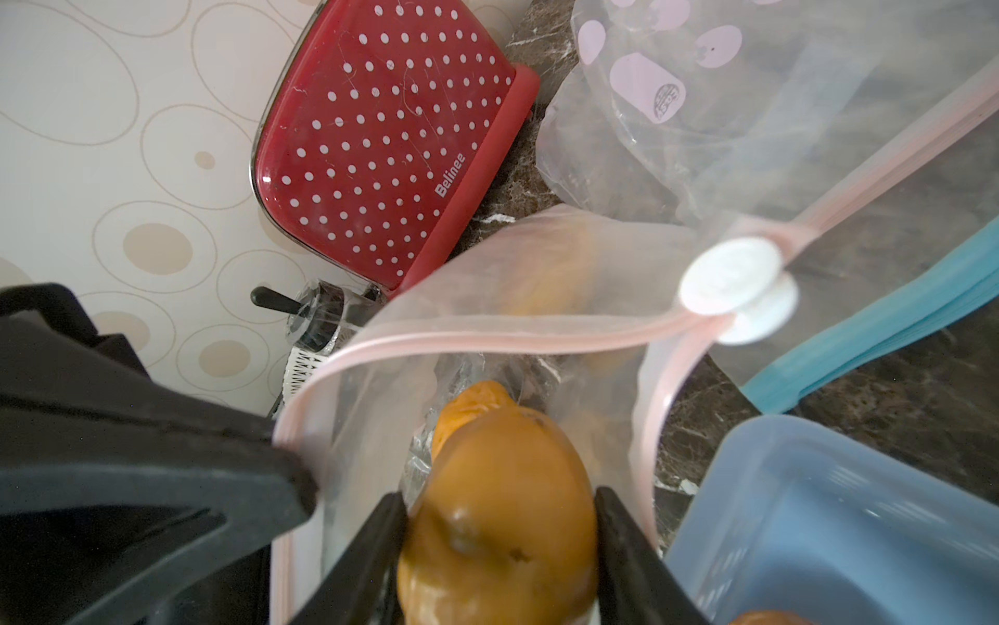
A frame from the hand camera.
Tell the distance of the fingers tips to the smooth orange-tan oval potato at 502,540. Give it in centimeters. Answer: Estimated at 2.6 cm.
